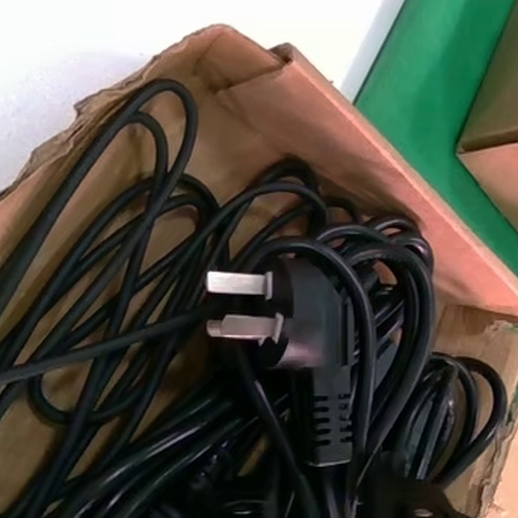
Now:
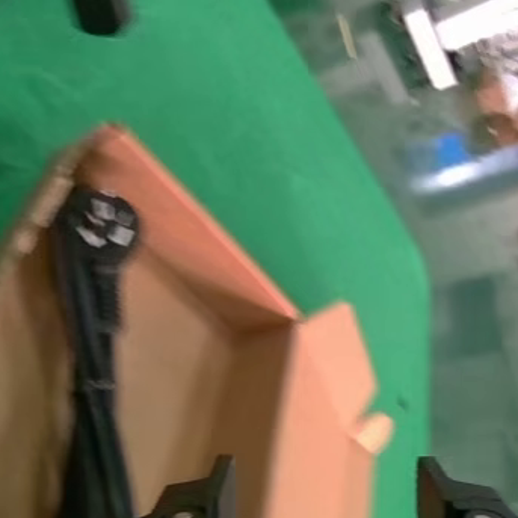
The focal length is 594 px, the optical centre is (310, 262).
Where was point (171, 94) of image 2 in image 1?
out of view
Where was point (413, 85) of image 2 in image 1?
out of view
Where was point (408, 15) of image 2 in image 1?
out of view
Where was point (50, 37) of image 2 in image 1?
out of view
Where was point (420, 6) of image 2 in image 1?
out of view
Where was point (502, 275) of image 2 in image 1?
out of view
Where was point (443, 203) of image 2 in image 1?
out of view
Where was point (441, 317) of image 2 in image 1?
out of view
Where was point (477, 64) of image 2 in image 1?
out of view
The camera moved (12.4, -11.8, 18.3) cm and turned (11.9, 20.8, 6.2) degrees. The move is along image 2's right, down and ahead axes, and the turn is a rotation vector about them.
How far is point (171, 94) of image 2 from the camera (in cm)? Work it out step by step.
Match in image 1: out of view, so can't triangulate
Depth by eye ≈ 42.7 cm
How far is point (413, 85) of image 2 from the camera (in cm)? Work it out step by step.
Match in image 1: out of view, so can't triangulate
Depth by eye ≈ 419.1 cm
